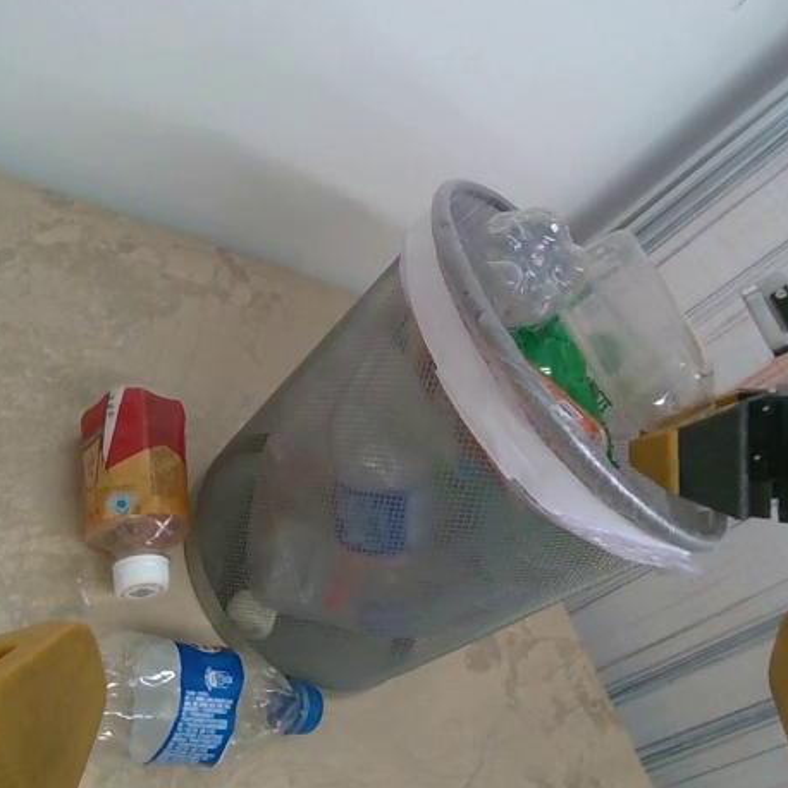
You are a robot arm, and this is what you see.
The camera depth at the bin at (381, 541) is 36 centimeters.
To bring the tool in line with the bin, nudge it left.
